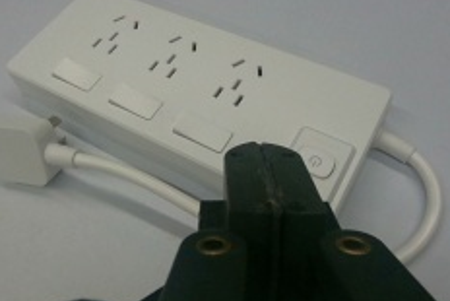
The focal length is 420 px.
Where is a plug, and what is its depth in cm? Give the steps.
Position in the image: (18, 136)
Opposite edges: (22, 117), (22, 183)
Apparent span = 183 − 117 = 66 px
Physical span ≈ 3.7 cm
Depth = focal length × physical span / apparent span = 420 × 3.7 / 66 = 23.5 cm
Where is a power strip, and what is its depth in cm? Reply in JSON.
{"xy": [169, 90], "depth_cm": 23.5}
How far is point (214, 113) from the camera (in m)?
0.22
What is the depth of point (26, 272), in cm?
21.2
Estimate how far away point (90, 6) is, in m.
0.28
